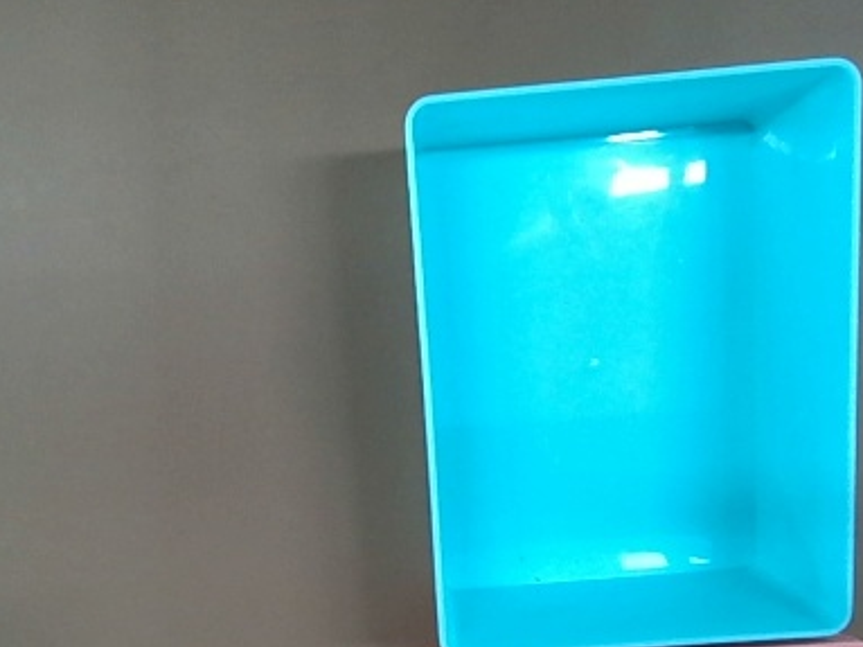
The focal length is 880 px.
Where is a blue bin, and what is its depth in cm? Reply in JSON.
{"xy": [638, 240], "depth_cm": 56.8}
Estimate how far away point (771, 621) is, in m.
0.520
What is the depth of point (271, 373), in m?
0.589
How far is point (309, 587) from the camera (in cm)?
61.3
